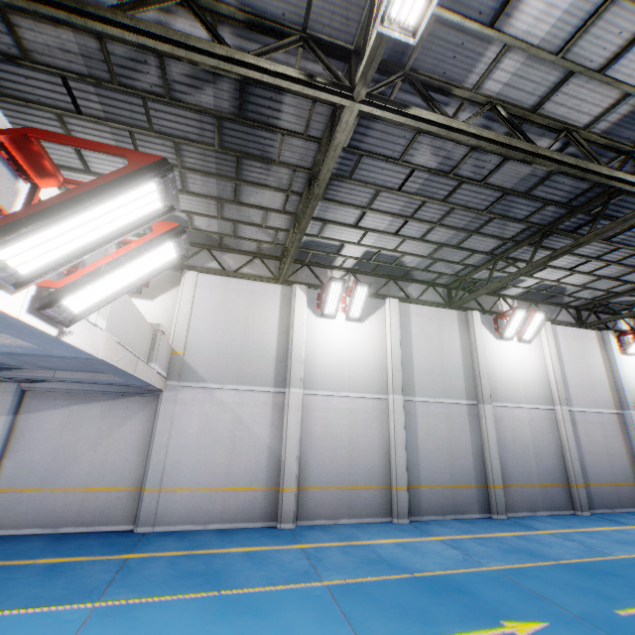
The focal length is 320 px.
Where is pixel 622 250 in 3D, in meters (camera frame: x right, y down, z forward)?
(10.74, -2.36, 11.17)

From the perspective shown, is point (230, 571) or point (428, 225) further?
point (428, 225)

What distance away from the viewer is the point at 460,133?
5.67m

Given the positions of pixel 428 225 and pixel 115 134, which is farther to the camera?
pixel 428 225

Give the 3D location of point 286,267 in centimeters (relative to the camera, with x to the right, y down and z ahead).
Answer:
(-106, -170, 1079)

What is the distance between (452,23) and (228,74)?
3928 mm

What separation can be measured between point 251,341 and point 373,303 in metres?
5.17

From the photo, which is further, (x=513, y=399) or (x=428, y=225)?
(x=513, y=399)

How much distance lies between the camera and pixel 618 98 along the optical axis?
615cm

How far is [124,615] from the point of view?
199 inches

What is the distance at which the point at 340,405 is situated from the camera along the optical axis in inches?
447

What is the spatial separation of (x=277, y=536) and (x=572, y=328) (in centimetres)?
1627

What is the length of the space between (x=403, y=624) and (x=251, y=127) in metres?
9.78

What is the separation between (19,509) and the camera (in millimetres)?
8375

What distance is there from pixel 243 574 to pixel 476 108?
1067 centimetres

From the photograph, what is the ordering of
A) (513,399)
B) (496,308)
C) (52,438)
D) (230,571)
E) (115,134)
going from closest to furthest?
(230,571) → (115,134) → (52,438) → (513,399) → (496,308)

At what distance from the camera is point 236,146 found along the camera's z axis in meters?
7.55

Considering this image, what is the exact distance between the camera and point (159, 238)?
3510 millimetres

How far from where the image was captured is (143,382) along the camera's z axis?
7727mm

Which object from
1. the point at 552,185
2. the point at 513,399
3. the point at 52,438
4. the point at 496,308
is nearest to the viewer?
the point at 552,185

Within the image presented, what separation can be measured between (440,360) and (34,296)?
12783 mm

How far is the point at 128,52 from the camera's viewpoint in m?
5.69

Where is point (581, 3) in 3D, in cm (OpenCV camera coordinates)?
(401, -476, 482)
